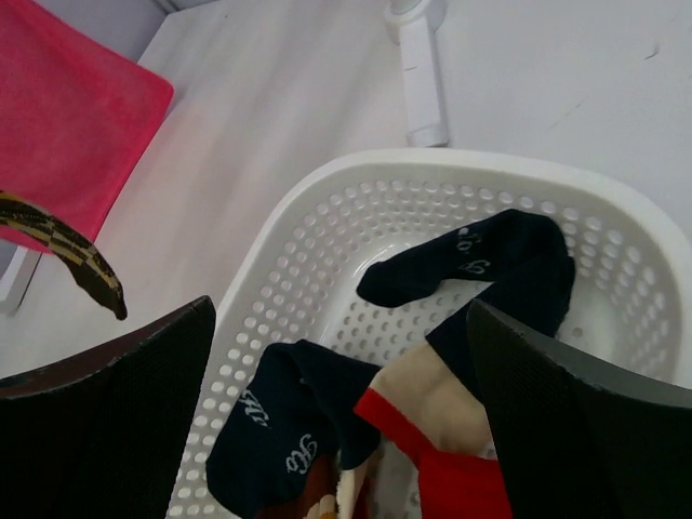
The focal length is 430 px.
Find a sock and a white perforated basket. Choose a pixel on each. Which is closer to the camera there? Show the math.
Sock: pixel (483, 249), depth ≈ 24.3 cm
White perforated basket: pixel (371, 204), depth ≈ 29.3 cm
Comparison: 24.3 < 29.3
Closer: sock
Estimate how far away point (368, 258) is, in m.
0.329
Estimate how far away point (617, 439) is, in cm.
6.8
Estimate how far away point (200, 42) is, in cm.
68.0
